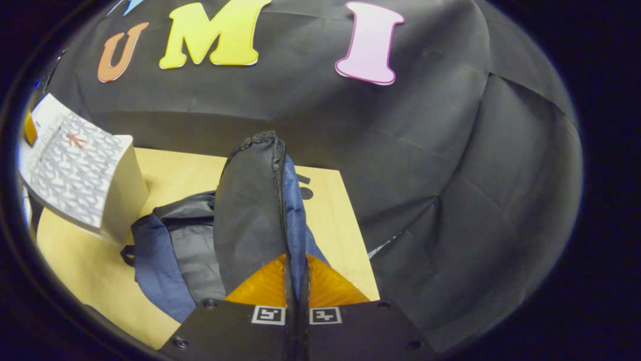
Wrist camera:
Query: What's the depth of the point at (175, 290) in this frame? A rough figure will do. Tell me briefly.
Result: It's about 23 cm away.
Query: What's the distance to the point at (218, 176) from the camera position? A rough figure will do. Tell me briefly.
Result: The camera is 57 cm from the point at (218, 176).
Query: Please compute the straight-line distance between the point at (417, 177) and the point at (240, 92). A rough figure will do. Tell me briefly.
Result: 67 cm
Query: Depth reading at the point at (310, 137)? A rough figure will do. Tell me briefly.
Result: Looks like 62 cm.
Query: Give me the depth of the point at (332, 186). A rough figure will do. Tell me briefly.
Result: It's roughly 67 cm from the lens.
